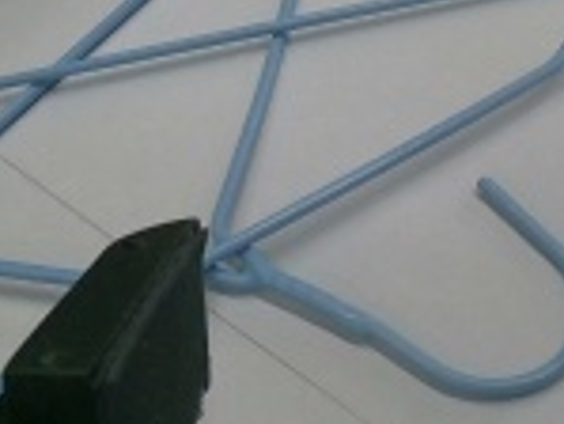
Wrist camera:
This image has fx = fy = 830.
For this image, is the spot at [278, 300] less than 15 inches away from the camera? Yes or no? yes
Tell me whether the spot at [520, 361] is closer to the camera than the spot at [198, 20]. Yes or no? yes
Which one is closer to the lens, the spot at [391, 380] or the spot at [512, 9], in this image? the spot at [391, 380]
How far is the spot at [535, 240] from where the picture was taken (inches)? 8.0 inches
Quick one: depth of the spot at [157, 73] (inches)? 11.2 inches
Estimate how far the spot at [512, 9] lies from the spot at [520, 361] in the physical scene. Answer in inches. 5.3 inches
